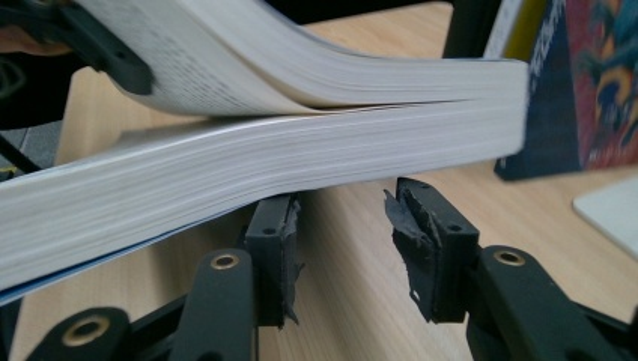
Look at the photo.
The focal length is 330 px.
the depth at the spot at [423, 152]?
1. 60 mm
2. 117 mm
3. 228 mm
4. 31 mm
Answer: 2
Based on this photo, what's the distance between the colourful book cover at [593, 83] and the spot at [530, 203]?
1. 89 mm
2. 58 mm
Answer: 1
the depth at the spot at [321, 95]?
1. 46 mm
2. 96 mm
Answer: 2
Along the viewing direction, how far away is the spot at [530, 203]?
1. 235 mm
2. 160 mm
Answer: 1
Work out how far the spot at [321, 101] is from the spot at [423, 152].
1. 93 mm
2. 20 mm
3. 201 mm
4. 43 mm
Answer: 4
